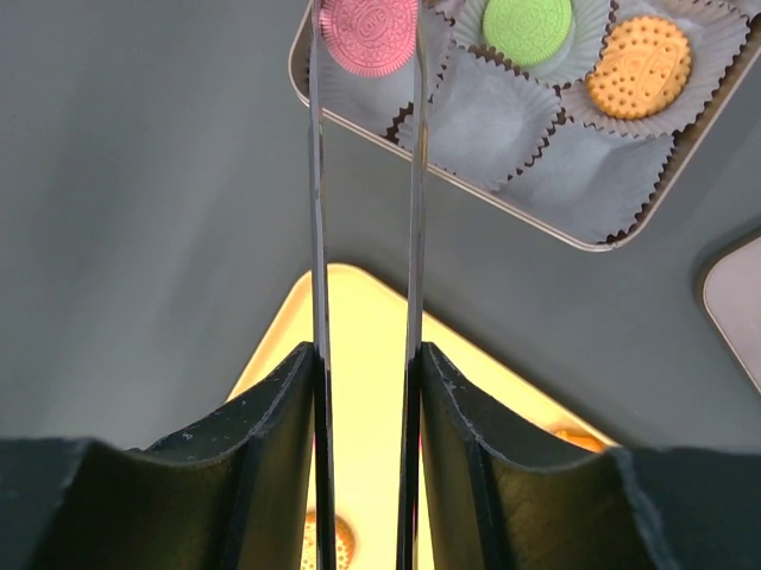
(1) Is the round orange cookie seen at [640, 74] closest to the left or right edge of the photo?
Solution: right
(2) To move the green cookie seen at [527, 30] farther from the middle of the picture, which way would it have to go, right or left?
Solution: right
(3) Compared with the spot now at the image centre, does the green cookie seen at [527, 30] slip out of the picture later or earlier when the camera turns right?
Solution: later
